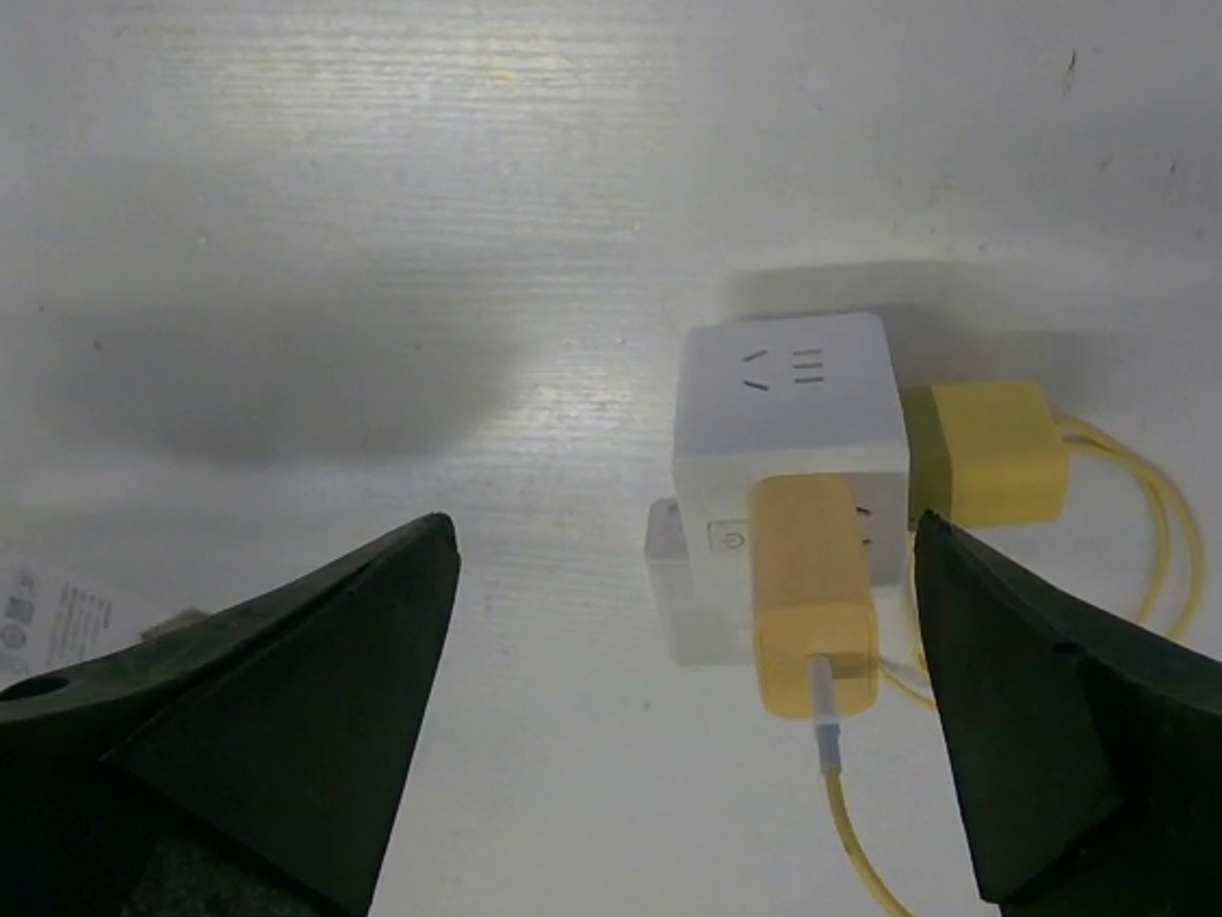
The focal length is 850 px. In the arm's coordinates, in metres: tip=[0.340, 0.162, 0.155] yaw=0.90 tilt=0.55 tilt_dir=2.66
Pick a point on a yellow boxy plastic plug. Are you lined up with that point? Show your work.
Yellow boxy plastic plug: pixel (811, 582)
Where the gripper would land: (727, 405)
Offset right in the image ≈ 0.023 m
Offset up in the image ≈ -0.025 m
Image right, in the arm's axes = (cos(yaw), sin(yaw)) = (cos(0.90), sin(0.90)) = (0.622, 0.783)
Image up, in the arm's axes = (-sin(yaw), cos(yaw)) = (-0.783, 0.622)
Move = offset right * image right + offset up * image up = 0.023 * (0.622, 0.783) + (-0.025) * (-0.783, 0.622) = (0.034, 0.002) m
New position = tip + move = (0.340, 0.162) + (0.034, 0.002) = (0.374, 0.164) m
Distance to move = sqrt(0.034^2 + 0.002^2) = 0.034 m
Lined up (within 0.02 m)? 0.034 >= 0.02, so no
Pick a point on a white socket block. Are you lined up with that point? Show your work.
White socket block: pixel (783, 397)
Where the gripper would land: (727, 405)
Offset right in the image ≈ 0.014 m
Offset up in the image ≈ 0.001 m
Image right, in the arm's axes = (cos(yaw), sin(yaw)) = (cos(0.90), sin(0.90)) = (0.622, 0.783)
Image up, in the arm's axes = (-sin(yaw), cos(yaw)) = (-0.783, 0.622)
Move = offset right * image right + offset up * image up = 0.014 * (0.622, 0.783) + 0.001 * (-0.783, 0.622) = (0.008, 0.012) m
New position = tip + move = (0.340, 0.162) + (0.008, 0.012) = (0.348, 0.174) m
Distance to move = sqrt(0.008^2 + 0.012^2) = 0.014 m
Lined up (within 0.02 m)? 0.014 < 0.02, so yes
